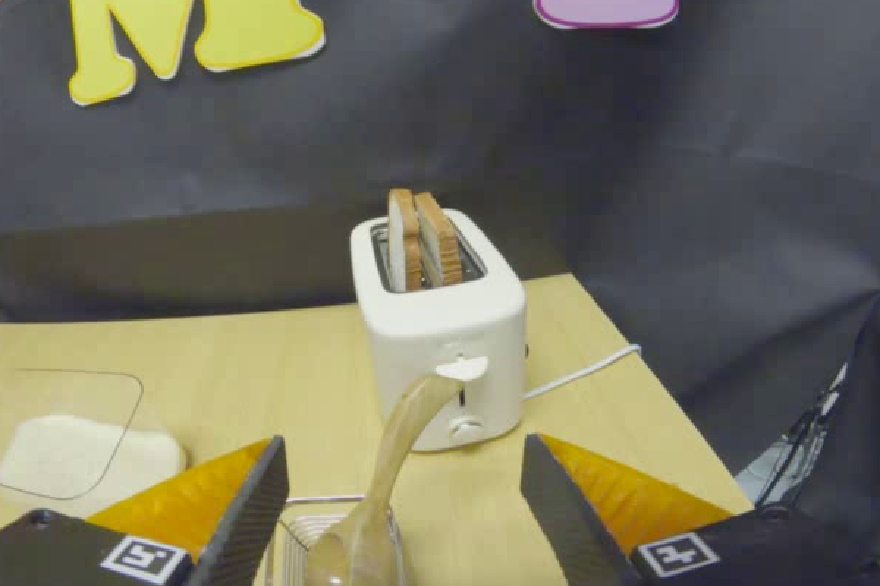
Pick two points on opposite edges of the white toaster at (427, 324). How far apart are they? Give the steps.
Actual size: about 10.9 cm
Edges: (368, 337), (526, 305)
Apparent size = sqrt((526 - 368)^2 + (337 - 305)^2) = 161 px
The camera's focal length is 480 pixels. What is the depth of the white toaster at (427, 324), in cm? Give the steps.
Distance from the camera = focal length * actual size / apparent size = 480 * 10.9 / 161 = 32.5 cm
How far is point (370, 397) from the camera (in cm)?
45.9
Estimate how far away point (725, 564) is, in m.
0.054
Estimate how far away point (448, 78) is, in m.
0.433
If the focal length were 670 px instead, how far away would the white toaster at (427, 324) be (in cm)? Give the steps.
Distance from the camera = focal length * actual size / apparent size = 670 * 10.9 / 161 = 45.4 cm
